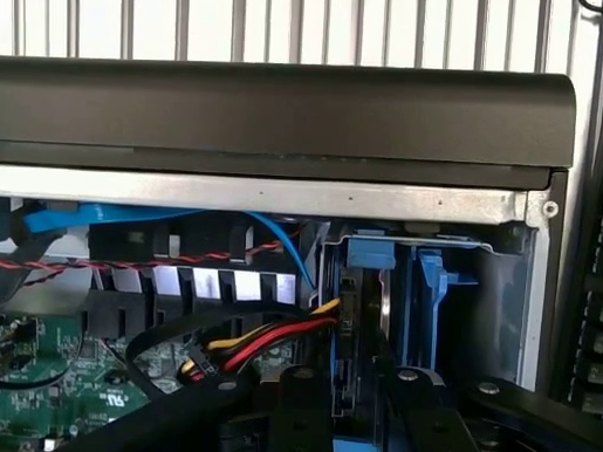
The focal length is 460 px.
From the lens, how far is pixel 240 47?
0.32 meters

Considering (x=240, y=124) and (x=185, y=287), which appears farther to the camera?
(x=185, y=287)

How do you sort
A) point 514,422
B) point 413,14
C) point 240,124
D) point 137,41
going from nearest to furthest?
point 514,422, point 240,124, point 413,14, point 137,41

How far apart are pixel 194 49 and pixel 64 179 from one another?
7.88 inches

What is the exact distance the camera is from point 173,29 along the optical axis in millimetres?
322

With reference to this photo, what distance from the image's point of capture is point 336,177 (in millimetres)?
146

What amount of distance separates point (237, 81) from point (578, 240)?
26.0cm

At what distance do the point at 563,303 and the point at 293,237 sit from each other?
0.686 feet

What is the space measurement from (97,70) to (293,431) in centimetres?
13.1

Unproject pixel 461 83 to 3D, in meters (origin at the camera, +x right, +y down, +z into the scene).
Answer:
(0.050, -0.045, 0.142)

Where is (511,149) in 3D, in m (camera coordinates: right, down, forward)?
(0.064, -0.023, 0.138)

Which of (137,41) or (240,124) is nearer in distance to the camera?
(240,124)

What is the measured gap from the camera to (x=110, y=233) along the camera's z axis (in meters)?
0.23

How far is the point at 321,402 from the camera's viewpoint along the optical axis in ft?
0.31

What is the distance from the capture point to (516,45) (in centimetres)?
30.0

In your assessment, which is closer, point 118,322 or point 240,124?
point 240,124

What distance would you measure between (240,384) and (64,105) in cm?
11.0

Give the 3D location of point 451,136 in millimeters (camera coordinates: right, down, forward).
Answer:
(46, -28, 140)

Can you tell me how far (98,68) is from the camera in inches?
6.03

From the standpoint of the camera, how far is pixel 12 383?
32.2 cm

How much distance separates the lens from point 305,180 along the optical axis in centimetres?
14.7

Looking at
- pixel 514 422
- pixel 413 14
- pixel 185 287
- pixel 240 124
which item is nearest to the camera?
pixel 514 422

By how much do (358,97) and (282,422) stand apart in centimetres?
9.7
